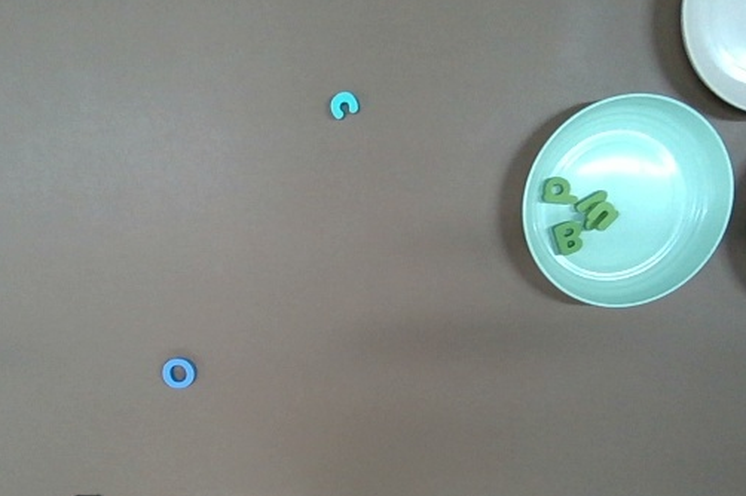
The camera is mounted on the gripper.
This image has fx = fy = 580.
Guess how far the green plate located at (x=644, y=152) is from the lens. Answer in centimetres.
54
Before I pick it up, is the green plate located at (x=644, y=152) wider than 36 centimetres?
No.
